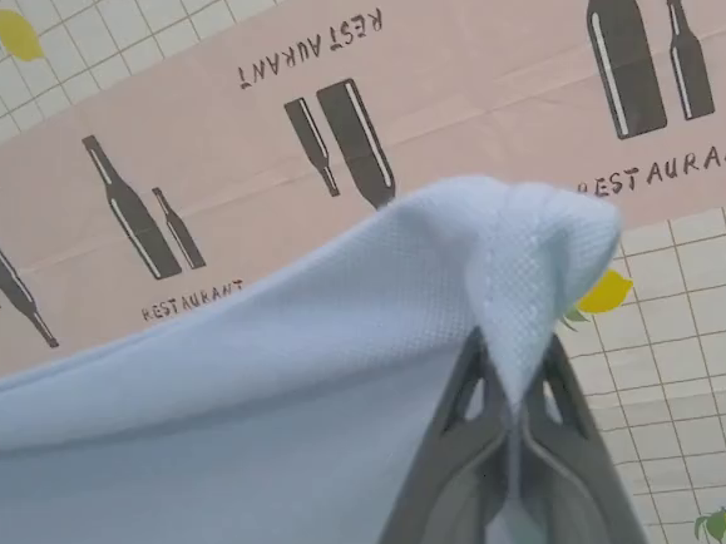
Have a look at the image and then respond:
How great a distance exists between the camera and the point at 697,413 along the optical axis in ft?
2.00

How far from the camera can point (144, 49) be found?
715 mm

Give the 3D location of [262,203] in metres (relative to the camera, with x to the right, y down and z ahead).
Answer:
(-0.108, -0.077, 0.738)

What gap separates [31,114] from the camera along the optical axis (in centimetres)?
81.7

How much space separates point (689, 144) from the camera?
0.52m

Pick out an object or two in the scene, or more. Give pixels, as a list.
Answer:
- garment (129, 489)

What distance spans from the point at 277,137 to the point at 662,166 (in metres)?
0.40

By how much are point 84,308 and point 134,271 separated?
122 millimetres

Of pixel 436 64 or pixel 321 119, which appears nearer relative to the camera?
pixel 436 64

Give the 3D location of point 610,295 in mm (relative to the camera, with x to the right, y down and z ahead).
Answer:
(251, 23, 598)

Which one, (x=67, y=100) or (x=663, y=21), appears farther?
(x=67, y=100)

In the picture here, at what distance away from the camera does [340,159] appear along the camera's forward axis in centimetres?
67.4

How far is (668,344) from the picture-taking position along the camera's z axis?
1.950 ft

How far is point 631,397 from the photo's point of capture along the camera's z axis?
63.8 cm

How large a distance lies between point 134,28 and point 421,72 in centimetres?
31.8

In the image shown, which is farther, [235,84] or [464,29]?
[235,84]

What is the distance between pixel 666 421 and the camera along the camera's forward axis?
630 millimetres

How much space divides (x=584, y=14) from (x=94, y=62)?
1.749ft
